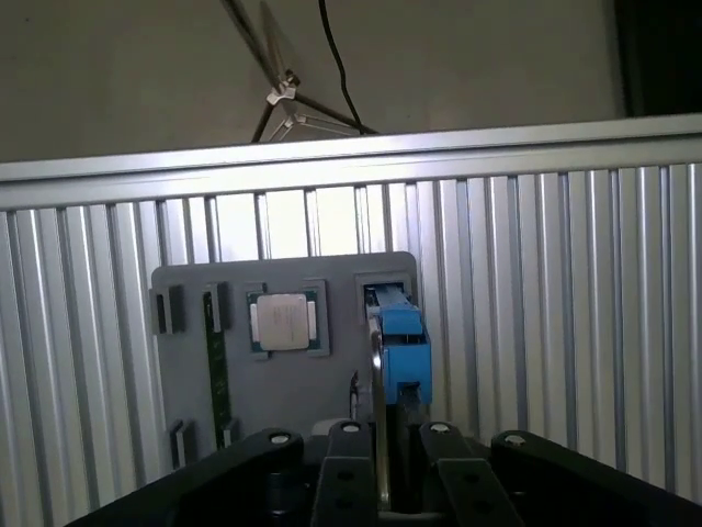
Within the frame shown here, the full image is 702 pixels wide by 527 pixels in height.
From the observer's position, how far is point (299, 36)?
1114 millimetres

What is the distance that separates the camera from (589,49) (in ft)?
3.668

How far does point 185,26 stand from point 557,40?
97.1 cm

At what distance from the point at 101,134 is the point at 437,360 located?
3.801 feet

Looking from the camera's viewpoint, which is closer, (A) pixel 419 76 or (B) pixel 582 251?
(B) pixel 582 251

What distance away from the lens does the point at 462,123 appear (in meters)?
1.120

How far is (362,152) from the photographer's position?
336mm

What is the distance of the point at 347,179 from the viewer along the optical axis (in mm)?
337

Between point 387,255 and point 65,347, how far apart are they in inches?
10.56

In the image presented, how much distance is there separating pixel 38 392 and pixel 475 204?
15.00 inches

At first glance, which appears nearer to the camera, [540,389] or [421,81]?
[540,389]

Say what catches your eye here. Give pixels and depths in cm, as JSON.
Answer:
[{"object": "chip", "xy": [283, 323], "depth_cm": 32.1}, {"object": "blue rail", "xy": [402, 351], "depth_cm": 18.3}]

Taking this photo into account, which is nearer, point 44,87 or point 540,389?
point 540,389

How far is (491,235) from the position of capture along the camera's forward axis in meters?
0.342

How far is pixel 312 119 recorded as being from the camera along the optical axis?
104.4 cm

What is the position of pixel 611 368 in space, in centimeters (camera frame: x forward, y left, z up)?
(34.5, -20.9, -7.9)

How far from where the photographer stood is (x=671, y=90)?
40.58 inches

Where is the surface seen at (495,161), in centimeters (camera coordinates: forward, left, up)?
(33.7, -11.3, 8.4)
